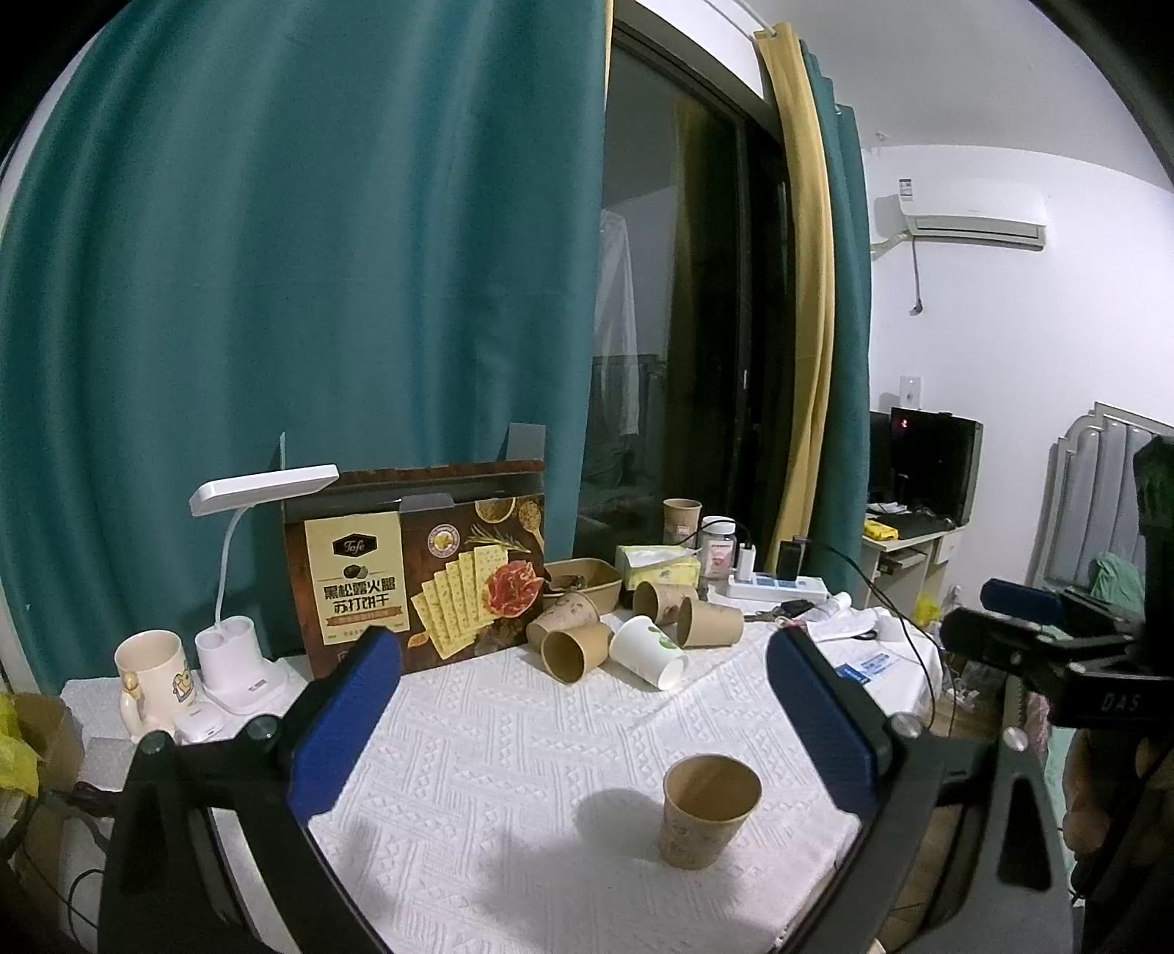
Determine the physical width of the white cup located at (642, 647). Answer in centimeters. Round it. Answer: Approx. 6 centimeters.
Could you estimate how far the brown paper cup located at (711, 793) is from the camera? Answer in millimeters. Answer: Approx. 299 millimeters.
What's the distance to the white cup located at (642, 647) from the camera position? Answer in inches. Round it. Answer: Approx. 20 inches.
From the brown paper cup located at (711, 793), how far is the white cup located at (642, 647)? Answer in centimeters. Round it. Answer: Approx. 23 centimeters.
